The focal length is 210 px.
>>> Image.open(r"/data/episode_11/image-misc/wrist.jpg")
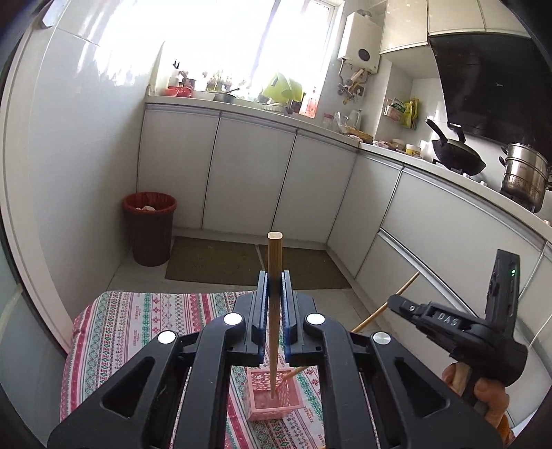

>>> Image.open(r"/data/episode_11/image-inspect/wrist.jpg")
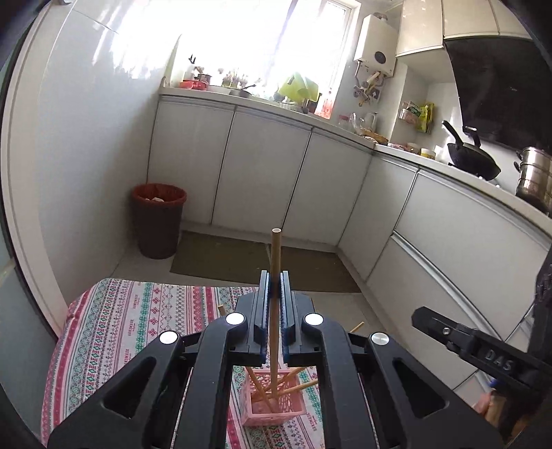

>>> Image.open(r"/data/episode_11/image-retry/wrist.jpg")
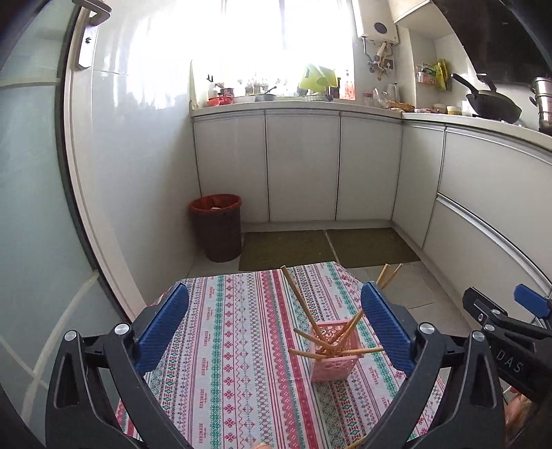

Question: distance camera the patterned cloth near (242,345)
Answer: 38.3 centimetres or so.

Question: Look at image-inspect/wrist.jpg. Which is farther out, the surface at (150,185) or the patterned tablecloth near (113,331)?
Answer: The surface at (150,185), I'd say.

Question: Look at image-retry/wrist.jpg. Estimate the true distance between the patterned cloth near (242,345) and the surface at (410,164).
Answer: Estimated: 119.4 centimetres.

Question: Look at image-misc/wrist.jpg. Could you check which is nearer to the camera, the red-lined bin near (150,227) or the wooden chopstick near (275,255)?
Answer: It's the wooden chopstick.

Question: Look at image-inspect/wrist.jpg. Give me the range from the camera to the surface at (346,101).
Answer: 145.7 centimetres, roughly.

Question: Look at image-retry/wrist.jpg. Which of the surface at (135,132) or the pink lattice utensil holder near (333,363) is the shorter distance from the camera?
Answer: The pink lattice utensil holder near (333,363), it seems.

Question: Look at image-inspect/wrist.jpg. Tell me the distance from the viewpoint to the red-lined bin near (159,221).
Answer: Roughly 81.5 centimetres from the viewpoint.

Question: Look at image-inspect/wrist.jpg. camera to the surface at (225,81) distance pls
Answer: About 129.2 centimetres from the camera.

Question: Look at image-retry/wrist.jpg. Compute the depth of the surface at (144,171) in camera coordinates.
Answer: It's 61.5 centimetres away.

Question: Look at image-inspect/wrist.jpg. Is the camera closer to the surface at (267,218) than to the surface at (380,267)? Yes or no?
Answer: No

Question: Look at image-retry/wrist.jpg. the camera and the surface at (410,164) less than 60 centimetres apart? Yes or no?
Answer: No

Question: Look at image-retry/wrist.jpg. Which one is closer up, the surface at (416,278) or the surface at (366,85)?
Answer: Looks like the surface at (416,278).

